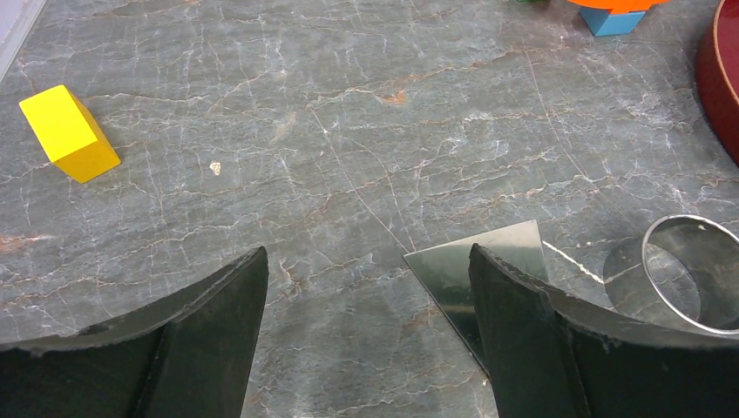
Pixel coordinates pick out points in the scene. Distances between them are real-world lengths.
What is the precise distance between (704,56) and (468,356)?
0.923 ft

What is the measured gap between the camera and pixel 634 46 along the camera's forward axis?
29.6 centimetres

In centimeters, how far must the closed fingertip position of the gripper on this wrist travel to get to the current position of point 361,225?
6.8

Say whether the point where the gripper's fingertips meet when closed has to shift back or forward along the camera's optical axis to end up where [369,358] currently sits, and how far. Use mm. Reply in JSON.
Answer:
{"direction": "forward", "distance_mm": 37}

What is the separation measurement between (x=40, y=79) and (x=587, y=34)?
0.399m

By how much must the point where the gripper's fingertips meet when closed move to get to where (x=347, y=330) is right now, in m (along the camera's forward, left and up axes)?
(0.042, 0.012, -0.042)

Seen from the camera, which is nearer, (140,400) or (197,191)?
(140,400)

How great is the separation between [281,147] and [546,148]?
17.2 centimetres

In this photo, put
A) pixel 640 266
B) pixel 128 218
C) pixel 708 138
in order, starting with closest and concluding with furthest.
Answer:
pixel 640 266, pixel 128 218, pixel 708 138

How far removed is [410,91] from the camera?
0.262 meters

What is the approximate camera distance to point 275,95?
9.99 inches

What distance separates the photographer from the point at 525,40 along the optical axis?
29.1 centimetres

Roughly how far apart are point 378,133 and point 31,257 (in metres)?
0.204

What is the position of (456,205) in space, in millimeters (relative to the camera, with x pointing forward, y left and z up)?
(226, -48, 3)

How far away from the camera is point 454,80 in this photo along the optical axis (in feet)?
0.883

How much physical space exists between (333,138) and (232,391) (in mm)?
166

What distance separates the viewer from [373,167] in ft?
0.766

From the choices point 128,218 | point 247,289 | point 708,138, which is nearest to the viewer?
point 247,289

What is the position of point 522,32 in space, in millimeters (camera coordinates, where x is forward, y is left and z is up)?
(295, -115, 140)

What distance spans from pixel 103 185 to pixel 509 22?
309 millimetres

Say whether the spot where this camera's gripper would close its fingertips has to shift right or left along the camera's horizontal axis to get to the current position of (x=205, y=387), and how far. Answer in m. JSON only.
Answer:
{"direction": "left", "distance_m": 0.039}

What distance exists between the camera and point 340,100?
0.255m

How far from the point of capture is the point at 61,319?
0.608ft

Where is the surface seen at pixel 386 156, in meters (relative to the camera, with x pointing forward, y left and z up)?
(0.238, -0.007, 0.034)

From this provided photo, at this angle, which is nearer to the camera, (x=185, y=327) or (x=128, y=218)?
(x=185, y=327)

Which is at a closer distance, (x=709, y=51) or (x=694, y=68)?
(x=709, y=51)

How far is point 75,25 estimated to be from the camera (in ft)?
0.890
